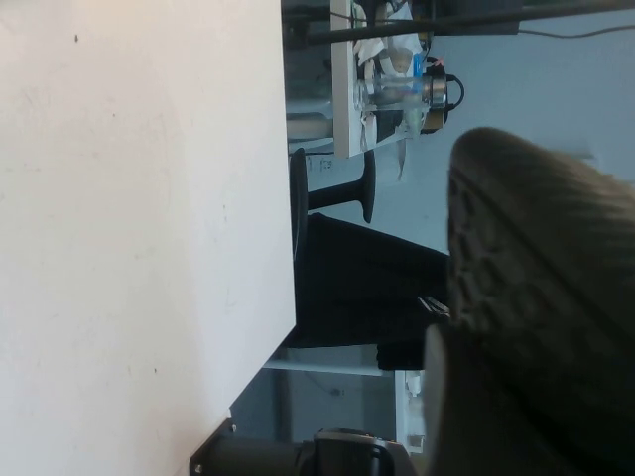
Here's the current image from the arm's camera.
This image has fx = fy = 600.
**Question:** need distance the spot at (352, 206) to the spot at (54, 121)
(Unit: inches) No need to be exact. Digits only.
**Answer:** 79

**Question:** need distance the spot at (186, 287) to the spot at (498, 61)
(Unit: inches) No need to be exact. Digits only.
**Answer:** 89

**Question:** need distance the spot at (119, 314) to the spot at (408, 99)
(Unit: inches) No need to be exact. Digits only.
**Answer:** 41

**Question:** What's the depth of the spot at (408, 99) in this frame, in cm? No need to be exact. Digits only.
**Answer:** 131

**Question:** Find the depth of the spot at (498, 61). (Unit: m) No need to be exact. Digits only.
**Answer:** 2.42

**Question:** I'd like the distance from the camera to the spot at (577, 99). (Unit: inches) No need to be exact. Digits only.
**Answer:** 94

